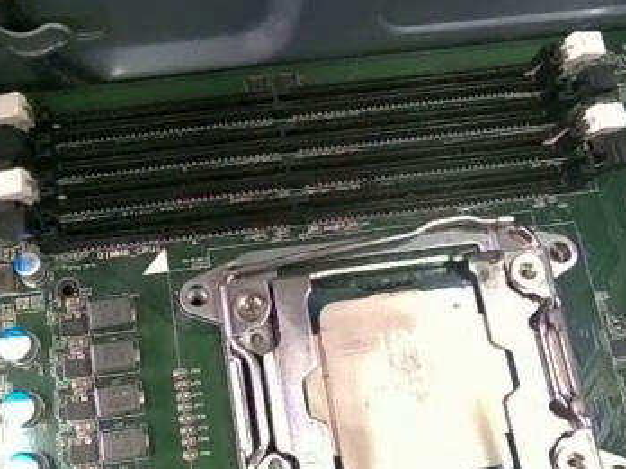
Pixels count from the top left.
Input: Find the distance between the point at (223, 444) and the camera. Tell me briefly.
Output: Depth: 17.0 cm.
Input: The cpu seen at (418, 389) and the socket seen at (243, 347): distance? Tell me briefly.
Output: Around 4.3 cm, point to point.
Input: how far is it the point at (223, 444) to the point at (470, 184)
Tell me briefly.
Output: Estimated: 9.4 cm.
Input: Which one is deeper in the image, the point at (470, 184) or the point at (326, 407)? Answer in a sentence.
Output: That would be the point at (470, 184).
Input: Distance from camera to the socket seen at (243, 347): does it exceed 30 cm?
Output: No.
Input: how far away is the cpu seen at (418, 389) from the camera in this shot
Answer in a sentence.
Output: I'd say 17.3 cm.
Input: Find the real distance, not the image one, between the point at (143, 114) and the point at (326, 407). Answer in a sentence.
Output: I get 9.0 cm.
Input: In this picture, how far from the camera is the point at (143, 114)? Tell me briefly.
Output: About 18.8 cm from the camera.
